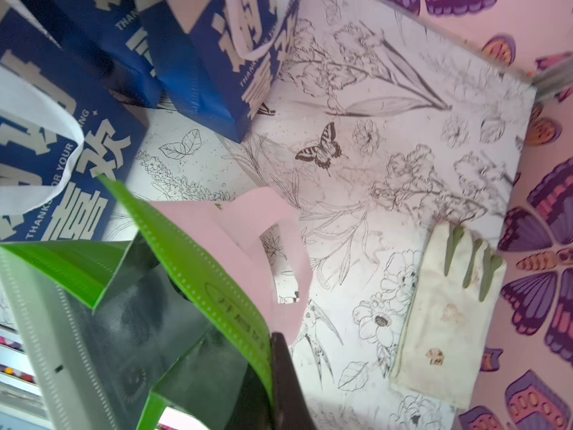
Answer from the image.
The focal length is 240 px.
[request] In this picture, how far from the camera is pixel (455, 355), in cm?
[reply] Close to 42.3 cm.
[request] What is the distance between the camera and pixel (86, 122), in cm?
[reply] 24.9 cm or so.
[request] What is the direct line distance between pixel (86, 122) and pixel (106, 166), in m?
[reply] Roughly 0.057 m in a straight line.
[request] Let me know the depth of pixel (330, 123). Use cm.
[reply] The depth is 42.5 cm.
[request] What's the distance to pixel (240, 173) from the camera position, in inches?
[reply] I'd estimate 15.2 in.
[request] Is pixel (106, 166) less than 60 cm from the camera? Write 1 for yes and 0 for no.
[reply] 1
